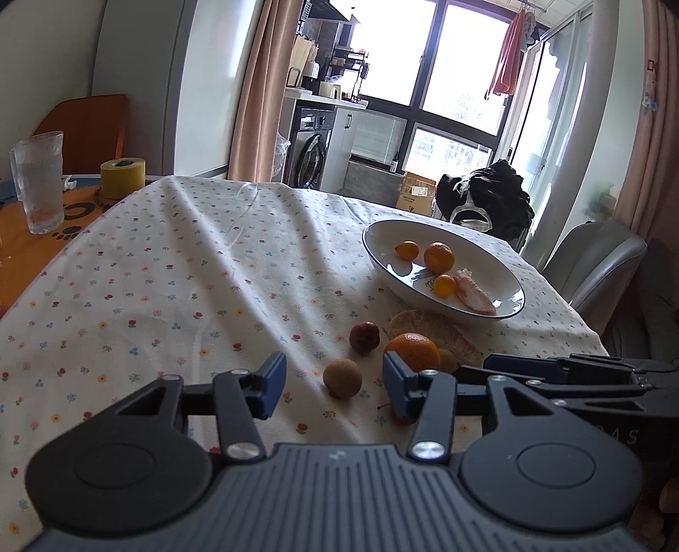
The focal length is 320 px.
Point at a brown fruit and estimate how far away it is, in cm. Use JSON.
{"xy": [364, 336], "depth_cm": 24.7}
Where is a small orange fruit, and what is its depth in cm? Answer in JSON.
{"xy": [416, 349], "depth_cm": 21.5}
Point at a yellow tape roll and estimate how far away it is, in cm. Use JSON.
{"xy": [123, 177], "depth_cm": 39.0}
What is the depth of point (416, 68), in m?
2.314
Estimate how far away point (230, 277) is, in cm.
27.9
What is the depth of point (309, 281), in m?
0.324
